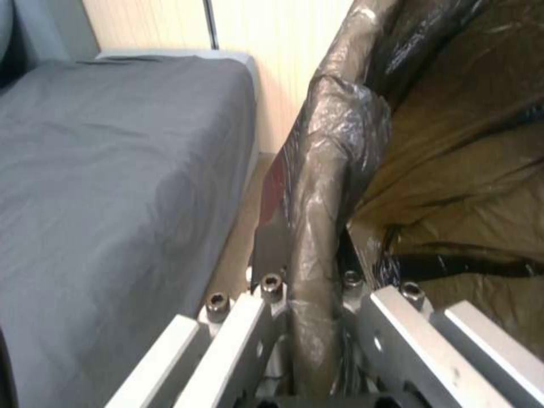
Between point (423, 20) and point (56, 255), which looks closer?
point (423, 20)

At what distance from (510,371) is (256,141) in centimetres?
88.1

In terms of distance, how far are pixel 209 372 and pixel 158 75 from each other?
767 millimetres

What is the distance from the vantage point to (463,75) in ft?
0.548

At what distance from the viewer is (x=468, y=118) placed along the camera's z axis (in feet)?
0.601

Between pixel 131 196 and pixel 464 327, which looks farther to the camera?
pixel 131 196

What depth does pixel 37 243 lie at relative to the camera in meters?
0.384

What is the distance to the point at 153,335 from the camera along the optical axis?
1.354ft

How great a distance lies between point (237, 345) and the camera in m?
0.081

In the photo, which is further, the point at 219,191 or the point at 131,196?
the point at 219,191

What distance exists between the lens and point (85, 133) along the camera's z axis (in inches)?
22.51

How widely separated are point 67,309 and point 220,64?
1.852 ft

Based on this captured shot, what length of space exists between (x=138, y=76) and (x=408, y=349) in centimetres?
82.3

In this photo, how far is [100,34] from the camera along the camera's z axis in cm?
91.7

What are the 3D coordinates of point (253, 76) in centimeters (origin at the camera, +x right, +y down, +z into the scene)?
(-5.2, -28.7, 79.7)

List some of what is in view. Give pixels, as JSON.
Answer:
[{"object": "folded brown bag", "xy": [323, 226]}]

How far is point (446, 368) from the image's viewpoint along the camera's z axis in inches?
2.67

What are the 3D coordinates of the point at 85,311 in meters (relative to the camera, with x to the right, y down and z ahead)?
(-0.220, 0.091, 0.329)
